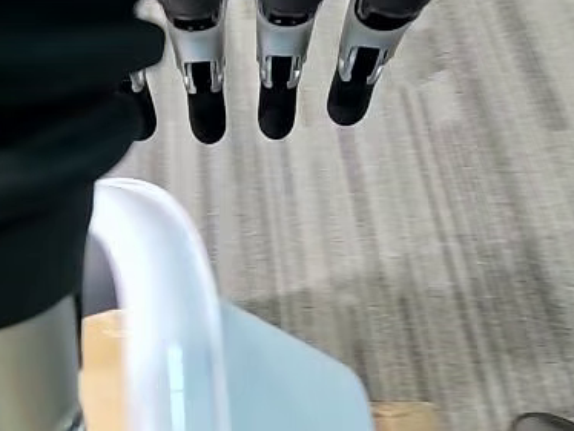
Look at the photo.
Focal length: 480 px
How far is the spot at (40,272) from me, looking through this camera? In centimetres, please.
About 6.0 cm.
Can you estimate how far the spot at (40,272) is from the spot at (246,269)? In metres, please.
About 0.619 m.
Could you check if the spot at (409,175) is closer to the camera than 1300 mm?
Yep.
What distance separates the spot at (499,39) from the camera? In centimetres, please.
About 63.0 cm.
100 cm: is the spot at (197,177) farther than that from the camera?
Nope.
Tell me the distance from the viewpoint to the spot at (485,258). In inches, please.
About 21.7 in.
